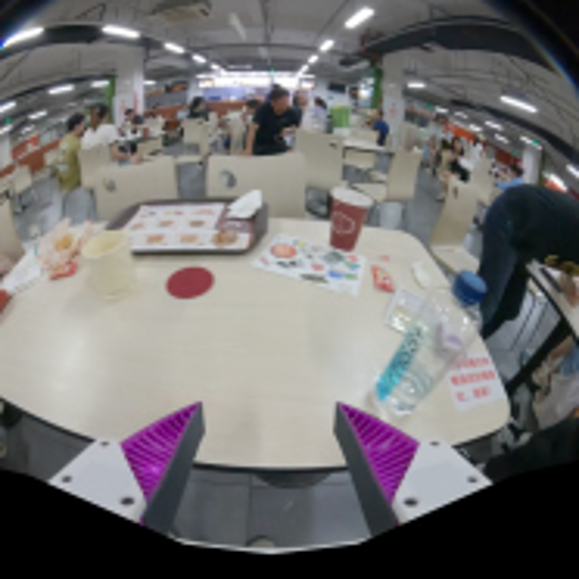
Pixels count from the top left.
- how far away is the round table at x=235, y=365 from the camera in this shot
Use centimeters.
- Approximately 35.0 cm.
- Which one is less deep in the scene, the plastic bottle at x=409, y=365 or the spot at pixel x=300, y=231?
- Should be the plastic bottle at x=409, y=365.
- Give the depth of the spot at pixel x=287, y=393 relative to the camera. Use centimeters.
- Somewhere near 32.7 cm.
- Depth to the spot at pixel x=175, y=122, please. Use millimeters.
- Somewhere near 5236 mm.
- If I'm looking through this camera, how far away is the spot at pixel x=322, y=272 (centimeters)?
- It's 53.7 cm away.
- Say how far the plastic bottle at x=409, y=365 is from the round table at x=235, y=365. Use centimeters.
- It's about 22.1 cm.
